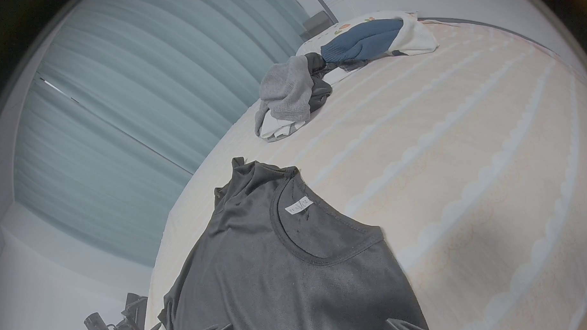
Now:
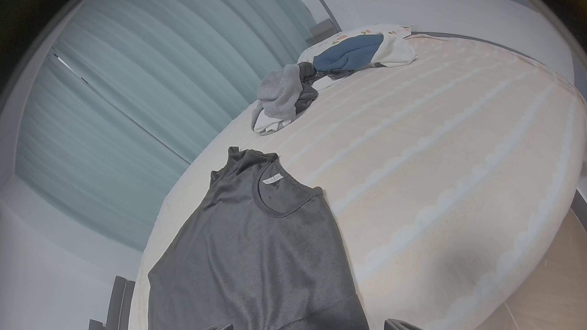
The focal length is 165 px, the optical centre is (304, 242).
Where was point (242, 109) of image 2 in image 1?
[241, 112]
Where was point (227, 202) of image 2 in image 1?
[239, 231]
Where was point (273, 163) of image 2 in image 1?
[293, 179]
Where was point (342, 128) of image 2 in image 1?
[383, 132]
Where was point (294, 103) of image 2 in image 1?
[307, 100]
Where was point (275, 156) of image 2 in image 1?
[295, 170]
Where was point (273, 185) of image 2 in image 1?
[301, 214]
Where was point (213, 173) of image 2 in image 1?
[217, 190]
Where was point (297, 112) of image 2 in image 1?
[312, 112]
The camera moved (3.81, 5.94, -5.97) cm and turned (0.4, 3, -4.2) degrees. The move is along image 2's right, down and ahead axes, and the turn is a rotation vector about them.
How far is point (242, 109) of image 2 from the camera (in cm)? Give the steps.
Same point in image 1: (241, 112)
Lens distortion: too large to triangulate
Estimated depth: about 113.5 cm
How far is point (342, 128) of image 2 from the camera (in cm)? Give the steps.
Same point in image 1: (383, 132)
Lens distortion: too large to triangulate
Estimated depth: about 24.5 cm
